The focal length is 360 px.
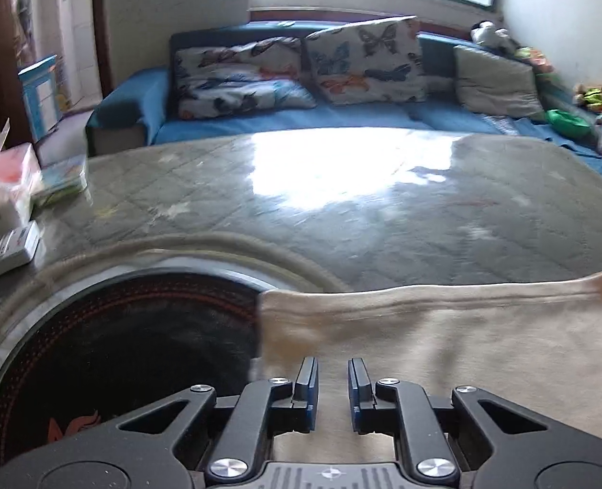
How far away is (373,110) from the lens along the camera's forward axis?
1.506 m

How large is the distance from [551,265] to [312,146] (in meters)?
0.267

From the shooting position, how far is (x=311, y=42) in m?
1.556

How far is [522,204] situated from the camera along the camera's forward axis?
0.309m

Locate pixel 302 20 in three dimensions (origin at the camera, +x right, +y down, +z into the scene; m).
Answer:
(-0.024, -1.363, 1.861)

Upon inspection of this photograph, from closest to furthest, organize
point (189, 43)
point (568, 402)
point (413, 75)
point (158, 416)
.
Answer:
1. point (158, 416)
2. point (568, 402)
3. point (189, 43)
4. point (413, 75)

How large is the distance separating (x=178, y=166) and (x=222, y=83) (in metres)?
1.272

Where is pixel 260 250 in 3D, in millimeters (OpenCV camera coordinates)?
(-28, 4, 246)

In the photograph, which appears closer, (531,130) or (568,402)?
(568,402)

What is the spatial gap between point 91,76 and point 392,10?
10.138 feet

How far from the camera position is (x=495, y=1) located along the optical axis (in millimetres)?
2176

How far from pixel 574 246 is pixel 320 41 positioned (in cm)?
163.9

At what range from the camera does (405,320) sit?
190 millimetres

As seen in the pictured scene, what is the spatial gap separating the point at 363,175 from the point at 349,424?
0.239m

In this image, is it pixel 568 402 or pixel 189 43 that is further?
pixel 189 43

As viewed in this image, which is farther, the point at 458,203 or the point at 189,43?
the point at 189,43

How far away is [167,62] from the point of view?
5.249ft

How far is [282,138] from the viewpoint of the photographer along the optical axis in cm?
39.7

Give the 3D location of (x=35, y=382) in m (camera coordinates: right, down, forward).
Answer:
(-0.164, 0.076, 0.159)

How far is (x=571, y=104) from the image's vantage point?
1618mm

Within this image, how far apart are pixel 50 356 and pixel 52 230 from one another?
144 mm

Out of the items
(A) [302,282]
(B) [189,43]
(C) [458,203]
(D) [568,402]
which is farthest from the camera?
(B) [189,43]

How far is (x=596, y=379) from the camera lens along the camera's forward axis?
147 millimetres
